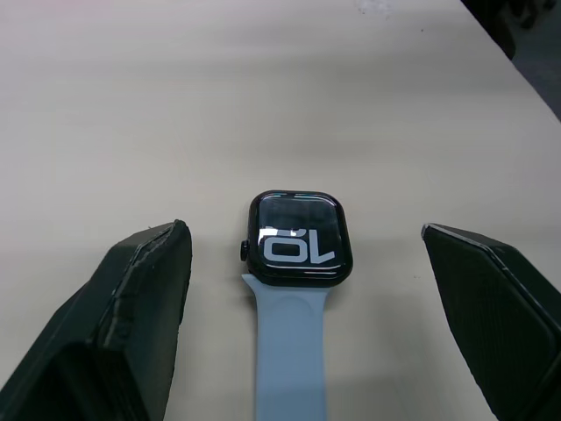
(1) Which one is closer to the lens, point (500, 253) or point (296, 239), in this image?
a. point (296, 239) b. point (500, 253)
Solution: b
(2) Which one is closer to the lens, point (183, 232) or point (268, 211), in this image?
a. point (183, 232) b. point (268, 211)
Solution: a
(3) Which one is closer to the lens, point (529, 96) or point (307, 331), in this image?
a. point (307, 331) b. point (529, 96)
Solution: a
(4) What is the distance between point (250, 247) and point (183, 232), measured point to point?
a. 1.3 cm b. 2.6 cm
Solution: b
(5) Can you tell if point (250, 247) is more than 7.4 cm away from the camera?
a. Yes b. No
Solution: a
